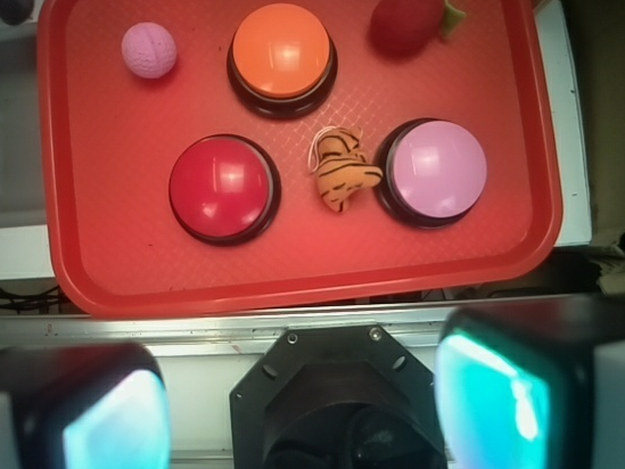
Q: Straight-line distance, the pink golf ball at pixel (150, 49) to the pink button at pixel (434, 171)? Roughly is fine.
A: 235 mm.
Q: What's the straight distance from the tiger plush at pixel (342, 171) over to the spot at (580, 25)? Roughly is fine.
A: 273 mm.
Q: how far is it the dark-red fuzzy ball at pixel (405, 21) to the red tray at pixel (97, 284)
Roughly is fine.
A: 323 mm.
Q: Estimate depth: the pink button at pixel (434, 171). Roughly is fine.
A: 281 mm.
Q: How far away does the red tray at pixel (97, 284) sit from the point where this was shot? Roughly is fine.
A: 303 mm.
